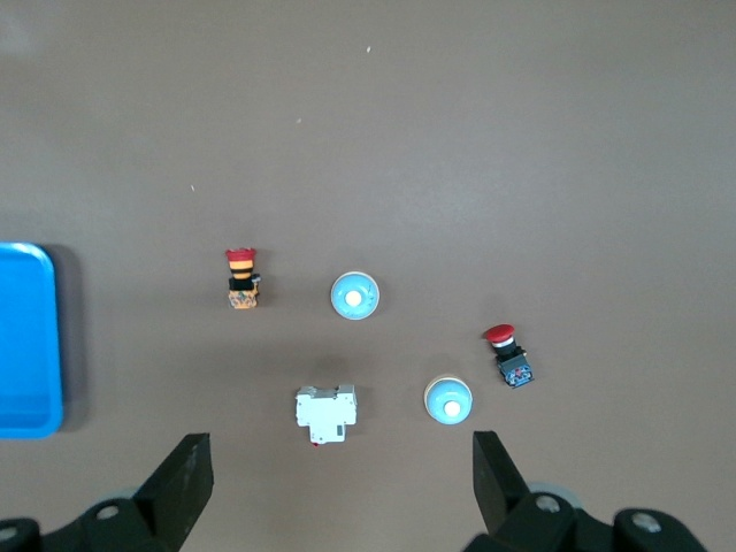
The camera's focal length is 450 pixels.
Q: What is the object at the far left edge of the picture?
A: A blue tray
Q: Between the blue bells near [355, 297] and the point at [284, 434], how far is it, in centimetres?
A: 22.9 centimeters
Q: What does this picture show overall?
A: Two black gripper fingers point towards a plain grey surface holding two round blue objects with white centres, two small red-topped items, a pale blocky piece and part of a blue tray.
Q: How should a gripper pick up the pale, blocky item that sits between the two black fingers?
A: Gently, by its opposite sides
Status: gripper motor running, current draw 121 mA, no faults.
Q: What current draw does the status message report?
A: 121 mA
